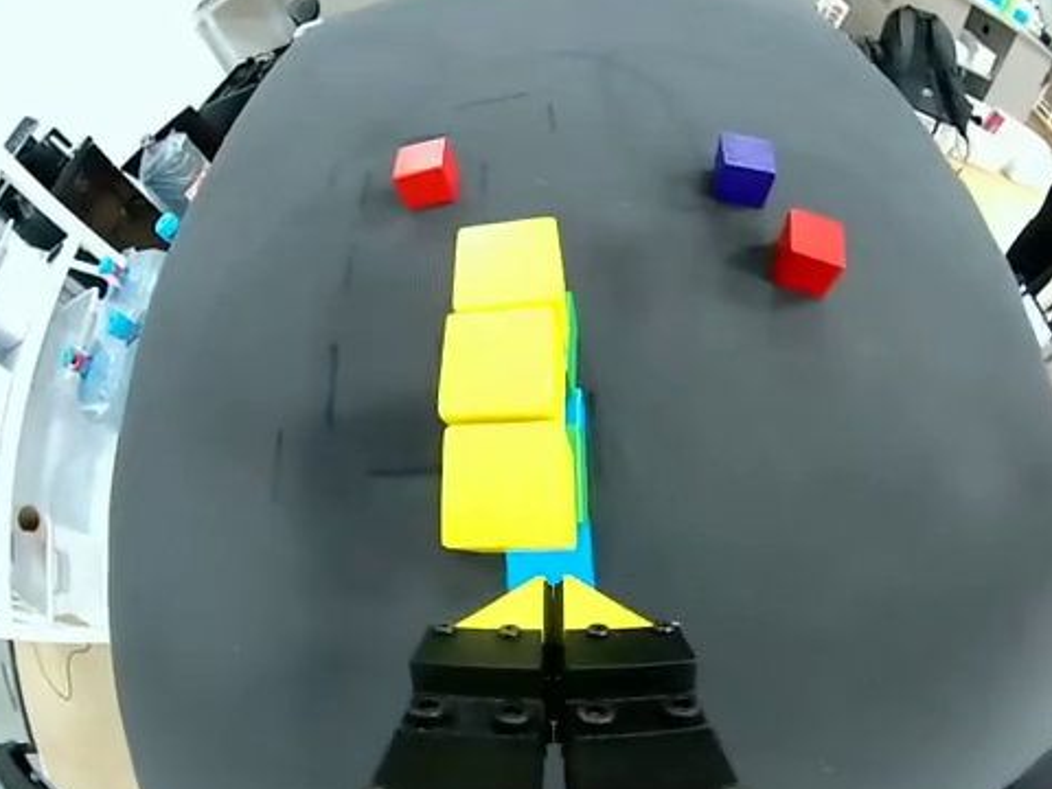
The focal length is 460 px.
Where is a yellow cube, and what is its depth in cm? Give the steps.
Position in the image: (509, 472)
Opposite edges: (444, 489), (573, 484)
Size in the image = sqrt((573 - 444)^2 + (489 - 484)^2) = 129 px
Physical size: about 3.2 cm
Distance = focal length * physical size / size in the image = 460 * 3.2 / 129 = 11.4 cm
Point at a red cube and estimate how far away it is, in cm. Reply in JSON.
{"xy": [426, 167], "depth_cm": 22.9}
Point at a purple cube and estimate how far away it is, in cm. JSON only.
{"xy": [746, 167], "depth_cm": 20.8}
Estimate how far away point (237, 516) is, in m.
0.207
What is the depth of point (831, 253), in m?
0.186
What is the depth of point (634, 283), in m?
0.225
